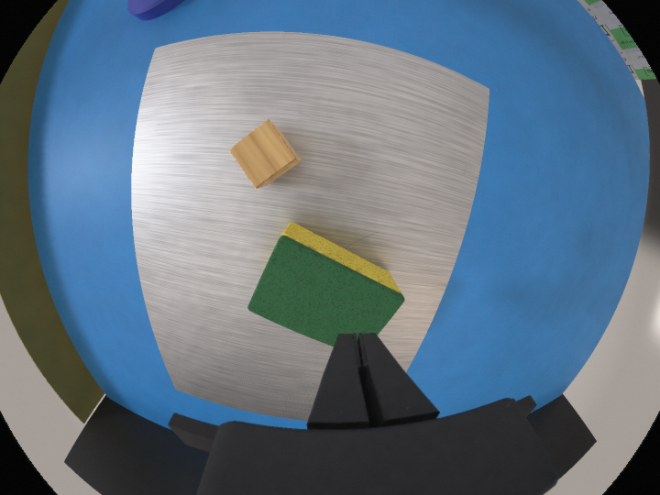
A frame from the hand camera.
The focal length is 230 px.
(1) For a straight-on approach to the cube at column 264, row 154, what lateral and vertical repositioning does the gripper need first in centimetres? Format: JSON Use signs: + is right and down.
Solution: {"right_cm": -4.8, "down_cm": -8.5}
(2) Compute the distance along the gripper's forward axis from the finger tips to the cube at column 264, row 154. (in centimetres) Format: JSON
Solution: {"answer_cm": 5.2}
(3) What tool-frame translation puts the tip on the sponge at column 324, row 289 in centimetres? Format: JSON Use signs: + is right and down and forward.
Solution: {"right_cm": -1.5, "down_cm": -0.7, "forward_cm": 4.3}
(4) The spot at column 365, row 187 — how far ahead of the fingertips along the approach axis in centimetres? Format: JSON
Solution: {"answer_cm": 8.3}
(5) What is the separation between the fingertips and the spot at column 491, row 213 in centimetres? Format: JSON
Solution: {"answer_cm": 16.1}
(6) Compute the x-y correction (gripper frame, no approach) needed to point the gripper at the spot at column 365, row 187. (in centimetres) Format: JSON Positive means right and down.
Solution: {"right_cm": 1.3, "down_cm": -6.3}
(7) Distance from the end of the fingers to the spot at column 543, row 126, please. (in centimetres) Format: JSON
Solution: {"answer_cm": 25.9}
